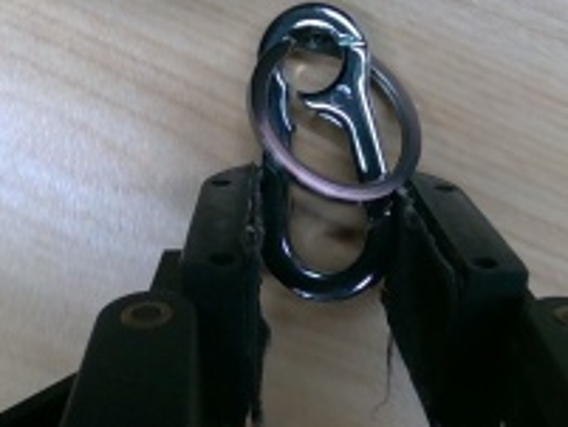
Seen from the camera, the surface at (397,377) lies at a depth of 120mm.
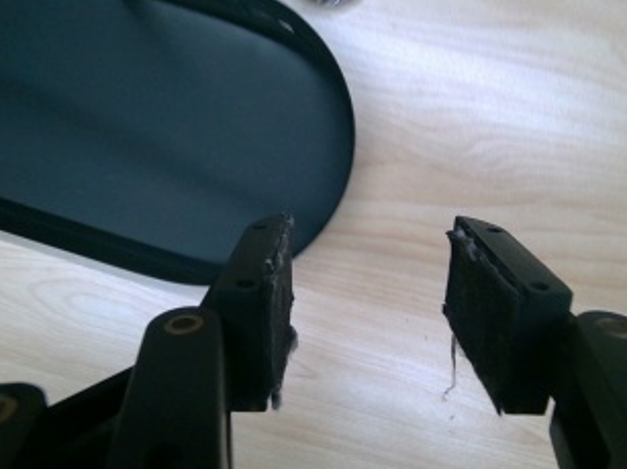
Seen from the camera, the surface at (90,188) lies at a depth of 257mm.
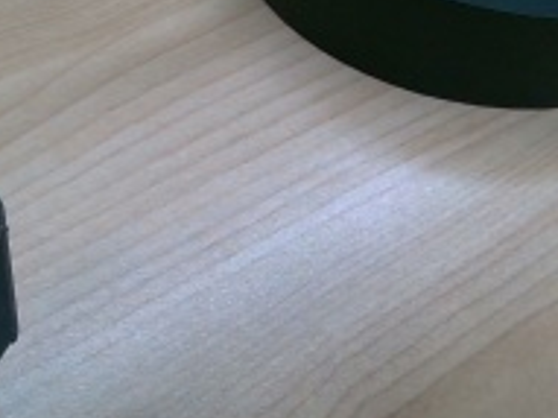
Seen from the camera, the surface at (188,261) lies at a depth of 139mm.
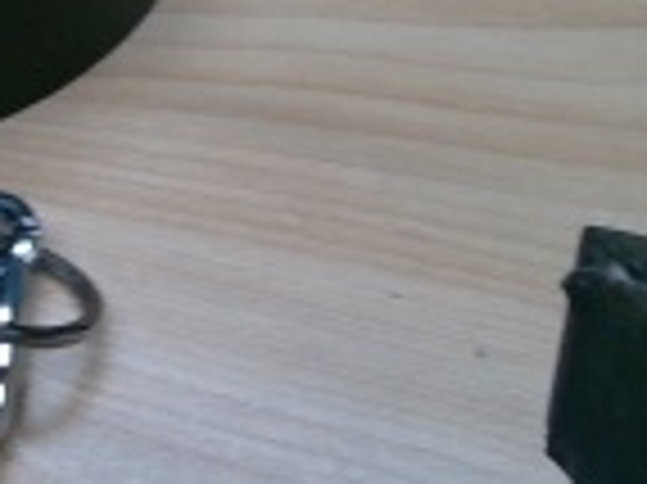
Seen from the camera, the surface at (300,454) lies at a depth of 139mm.
